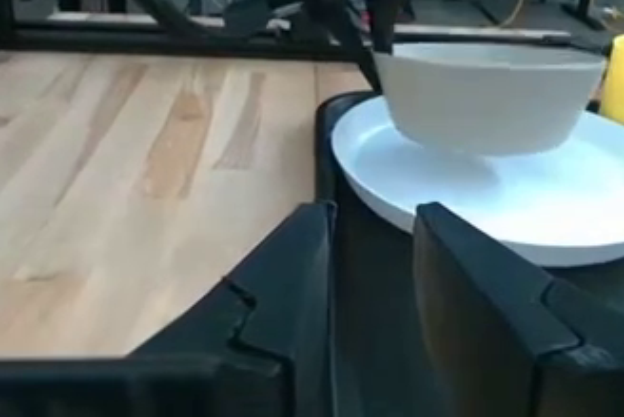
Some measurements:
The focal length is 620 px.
### How far is the round white plate at (554,202) displaced sideways from the gripper fingers?
right 15 centimetres

### I want to know the distance between the gripper fingertips and the white bowl at (491,101).
28 centimetres

### how far away is the round white plate at (554,202) from the camera in this shot
44 centimetres

